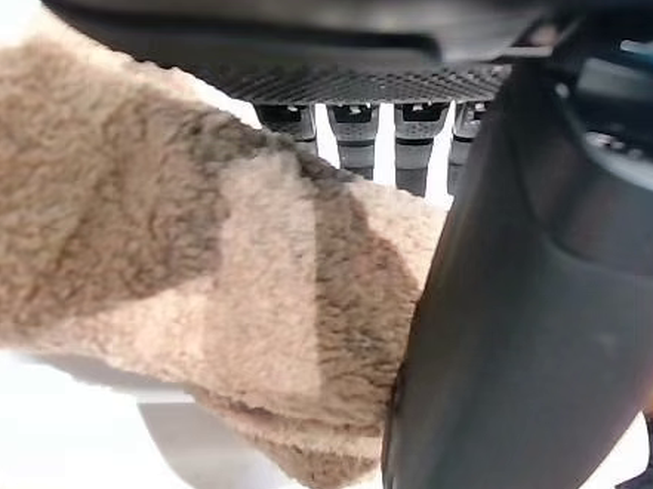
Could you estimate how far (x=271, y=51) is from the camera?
6.1cm

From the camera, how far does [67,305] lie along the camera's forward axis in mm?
96

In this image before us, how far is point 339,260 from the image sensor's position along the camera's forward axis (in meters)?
0.095

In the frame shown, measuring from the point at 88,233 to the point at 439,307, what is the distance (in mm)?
72

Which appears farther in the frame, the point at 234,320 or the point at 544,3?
the point at 234,320

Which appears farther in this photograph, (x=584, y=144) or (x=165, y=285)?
(x=165, y=285)

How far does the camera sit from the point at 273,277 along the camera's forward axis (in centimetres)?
9.6

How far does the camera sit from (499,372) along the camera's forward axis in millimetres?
68

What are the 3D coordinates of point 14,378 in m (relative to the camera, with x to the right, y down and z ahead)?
(-0.091, 0.039, 0.144)

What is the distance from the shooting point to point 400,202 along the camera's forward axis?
106 millimetres

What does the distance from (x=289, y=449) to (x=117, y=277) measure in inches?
2.09

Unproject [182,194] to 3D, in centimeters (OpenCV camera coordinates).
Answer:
(-2.9, -1.0, 9.5)

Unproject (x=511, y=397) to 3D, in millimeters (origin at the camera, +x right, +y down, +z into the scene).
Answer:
(29, 24, 70)

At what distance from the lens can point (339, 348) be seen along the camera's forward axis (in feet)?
0.313

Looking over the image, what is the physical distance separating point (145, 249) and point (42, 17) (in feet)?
0.189

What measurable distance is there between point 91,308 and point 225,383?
0.031 metres

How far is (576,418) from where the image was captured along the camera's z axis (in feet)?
0.221

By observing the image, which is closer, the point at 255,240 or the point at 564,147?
the point at 564,147

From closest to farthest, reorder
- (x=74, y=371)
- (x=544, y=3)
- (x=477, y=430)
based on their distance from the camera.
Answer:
(x=544, y=3)
(x=477, y=430)
(x=74, y=371)

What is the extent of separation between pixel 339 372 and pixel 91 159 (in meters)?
0.066

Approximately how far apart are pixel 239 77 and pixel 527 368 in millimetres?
63

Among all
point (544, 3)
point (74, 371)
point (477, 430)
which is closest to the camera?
point (544, 3)

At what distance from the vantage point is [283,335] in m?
0.096
